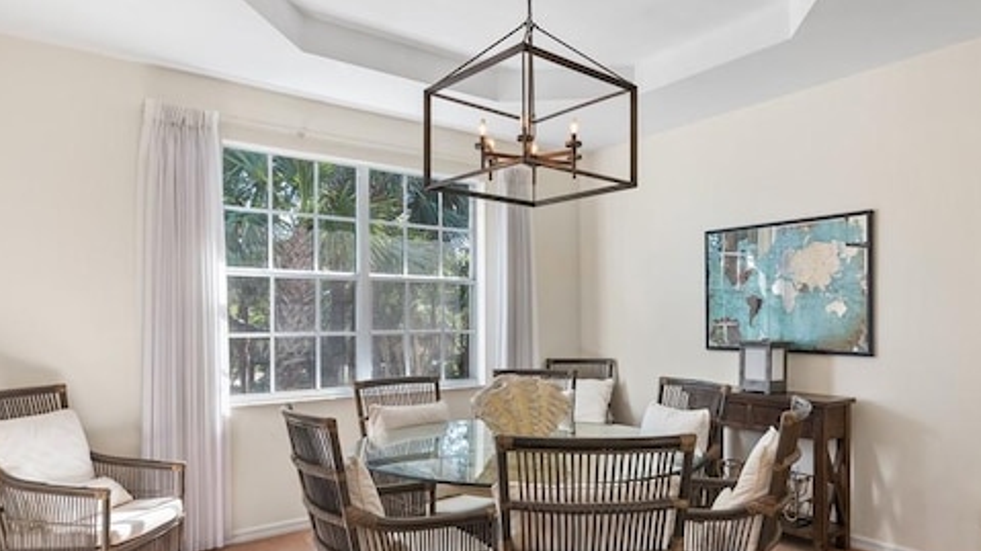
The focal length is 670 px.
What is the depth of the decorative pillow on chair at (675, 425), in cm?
313.3
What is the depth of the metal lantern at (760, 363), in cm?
413.3
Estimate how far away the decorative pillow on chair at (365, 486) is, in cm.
228.5
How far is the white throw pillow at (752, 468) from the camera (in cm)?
243.8
